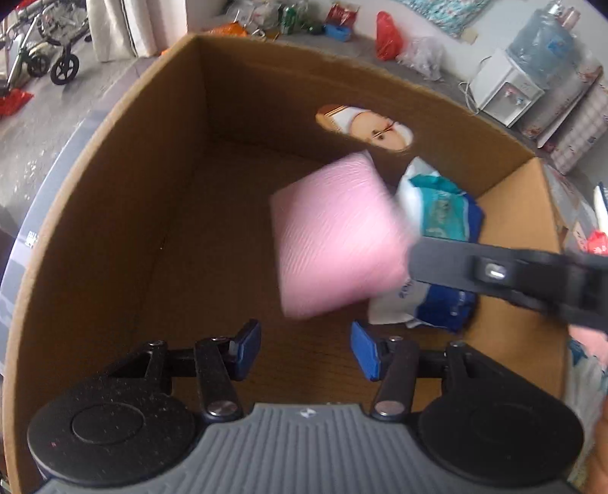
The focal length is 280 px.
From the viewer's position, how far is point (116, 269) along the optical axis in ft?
0.508

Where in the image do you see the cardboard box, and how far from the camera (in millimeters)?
(114, 213), 139 millimeters

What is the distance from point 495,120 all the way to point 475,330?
1.576 metres

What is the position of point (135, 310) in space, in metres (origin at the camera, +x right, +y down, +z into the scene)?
(-0.129, 0.039, 0.188)

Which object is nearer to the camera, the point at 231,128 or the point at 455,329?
the point at 455,329

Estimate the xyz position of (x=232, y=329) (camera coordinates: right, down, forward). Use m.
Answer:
(-0.054, 0.052, 0.204)

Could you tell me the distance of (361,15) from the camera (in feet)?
3.474

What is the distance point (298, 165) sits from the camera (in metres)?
0.256

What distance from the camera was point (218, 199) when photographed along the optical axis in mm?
235

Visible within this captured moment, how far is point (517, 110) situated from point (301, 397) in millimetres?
1717

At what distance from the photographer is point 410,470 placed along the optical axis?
44 millimetres

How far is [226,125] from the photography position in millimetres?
233

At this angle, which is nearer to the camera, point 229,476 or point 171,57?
point 229,476

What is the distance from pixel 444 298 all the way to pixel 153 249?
22.6 cm

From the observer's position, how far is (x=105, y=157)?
0.382ft

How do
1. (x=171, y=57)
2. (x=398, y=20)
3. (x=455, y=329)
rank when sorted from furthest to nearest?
1. (x=398, y=20)
2. (x=455, y=329)
3. (x=171, y=57)

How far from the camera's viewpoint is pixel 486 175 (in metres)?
0.210

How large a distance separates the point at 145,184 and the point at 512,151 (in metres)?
0.277
